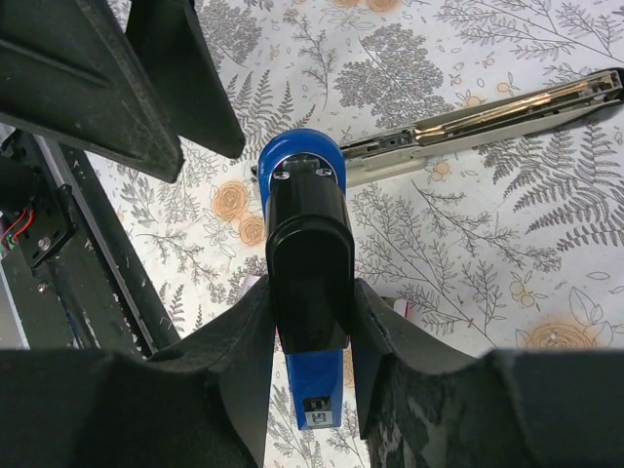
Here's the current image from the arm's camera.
depth of the surface at (204, 275) relative to the surface at (147, 67), how much more
Report lengths in inches.
6.4
